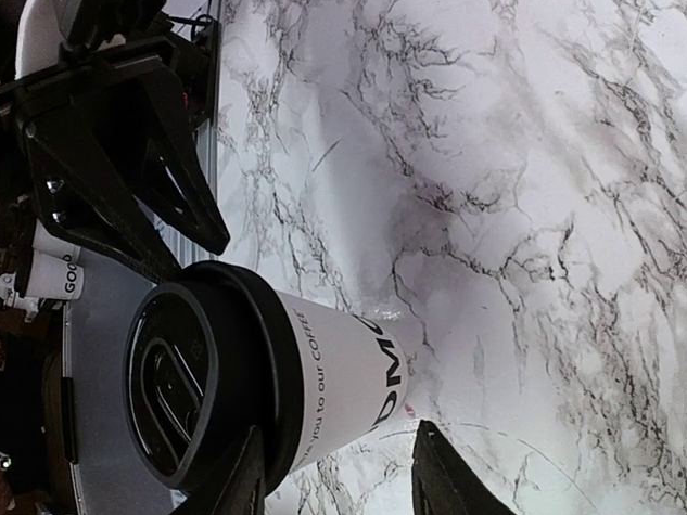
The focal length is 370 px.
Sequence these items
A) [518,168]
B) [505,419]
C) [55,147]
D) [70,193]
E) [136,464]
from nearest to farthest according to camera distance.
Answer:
1. [55,147]
2. [70,193]
3. [505,419]
4. [518,168]
5. [136,464]

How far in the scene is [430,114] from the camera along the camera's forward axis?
0.214m

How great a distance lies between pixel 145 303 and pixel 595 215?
0.195m

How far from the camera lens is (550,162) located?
167 millimetres

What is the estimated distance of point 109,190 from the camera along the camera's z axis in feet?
0.362

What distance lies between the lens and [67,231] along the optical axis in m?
0.130

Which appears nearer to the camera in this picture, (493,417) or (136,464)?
(493,417)

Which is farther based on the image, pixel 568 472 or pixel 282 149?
pixel 282 149

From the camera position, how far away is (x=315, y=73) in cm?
28.6

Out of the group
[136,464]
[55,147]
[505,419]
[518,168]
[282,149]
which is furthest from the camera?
[136,464]

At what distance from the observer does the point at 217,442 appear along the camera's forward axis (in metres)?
0.088

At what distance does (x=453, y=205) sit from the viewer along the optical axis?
0.195 metres

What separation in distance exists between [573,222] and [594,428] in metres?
0.097

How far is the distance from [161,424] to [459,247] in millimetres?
159

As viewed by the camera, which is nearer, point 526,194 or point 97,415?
point 526,194

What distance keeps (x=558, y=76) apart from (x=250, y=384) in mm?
212

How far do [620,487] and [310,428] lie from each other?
14.5 cm

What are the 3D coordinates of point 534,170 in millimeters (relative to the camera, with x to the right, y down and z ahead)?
(98, -44, 172)

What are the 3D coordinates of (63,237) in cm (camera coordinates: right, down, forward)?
(-12.3, -0.8, 13.3)

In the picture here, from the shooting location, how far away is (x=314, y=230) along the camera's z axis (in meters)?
0.249

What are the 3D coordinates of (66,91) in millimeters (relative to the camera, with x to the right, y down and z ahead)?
(-103, -62, 104)

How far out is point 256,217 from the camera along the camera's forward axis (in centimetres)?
28.6

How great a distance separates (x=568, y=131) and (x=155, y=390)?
221mm
